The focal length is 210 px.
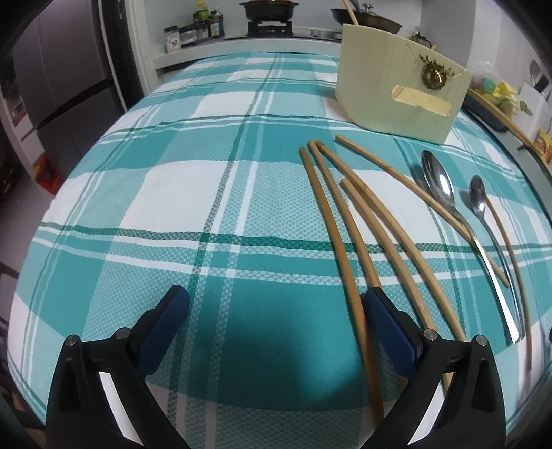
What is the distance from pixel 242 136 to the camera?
197 mm

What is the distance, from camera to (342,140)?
0.619 feet

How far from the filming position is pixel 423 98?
0.164 meters

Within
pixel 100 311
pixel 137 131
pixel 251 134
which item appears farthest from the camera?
pixel 137 131

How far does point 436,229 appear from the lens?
0.431ft

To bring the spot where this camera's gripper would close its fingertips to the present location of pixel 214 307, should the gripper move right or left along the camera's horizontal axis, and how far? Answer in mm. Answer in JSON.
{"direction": "left", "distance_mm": 32}

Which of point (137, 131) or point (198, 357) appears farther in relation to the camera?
point (137, 131)

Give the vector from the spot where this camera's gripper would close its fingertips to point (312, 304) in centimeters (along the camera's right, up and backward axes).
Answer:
(2.0, -0.5, 2.4)

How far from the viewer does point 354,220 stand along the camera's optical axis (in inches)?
5.38

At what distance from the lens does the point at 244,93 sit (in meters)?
0.275

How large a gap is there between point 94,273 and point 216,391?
119 millimetres

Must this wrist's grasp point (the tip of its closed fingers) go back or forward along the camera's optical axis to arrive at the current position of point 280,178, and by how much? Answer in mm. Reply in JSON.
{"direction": "forward", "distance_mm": 30}

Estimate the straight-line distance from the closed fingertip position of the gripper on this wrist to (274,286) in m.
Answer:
0.018

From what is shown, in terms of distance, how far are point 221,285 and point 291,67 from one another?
19.05 inches

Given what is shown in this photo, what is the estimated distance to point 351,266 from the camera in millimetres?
119

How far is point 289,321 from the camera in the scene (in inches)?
4.00

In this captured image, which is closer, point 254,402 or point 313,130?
point 254,402

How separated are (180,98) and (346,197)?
0.314m

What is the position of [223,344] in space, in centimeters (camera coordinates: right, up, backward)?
(-2.6, -5.8, -9.4)

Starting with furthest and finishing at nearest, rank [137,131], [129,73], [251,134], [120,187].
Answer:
[129,73] → [137,131] → [251,134] → [120,187]

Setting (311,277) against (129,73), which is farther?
(129,73)

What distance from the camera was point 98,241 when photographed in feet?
0.421

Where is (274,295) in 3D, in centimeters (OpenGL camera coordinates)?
(0.0, -3.6, -11.0)

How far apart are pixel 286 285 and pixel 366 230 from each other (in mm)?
65

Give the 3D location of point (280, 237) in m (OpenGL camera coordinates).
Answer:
(0.004, -0.005, -0.130)

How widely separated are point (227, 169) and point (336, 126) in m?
0.134

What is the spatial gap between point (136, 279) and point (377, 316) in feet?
0.460
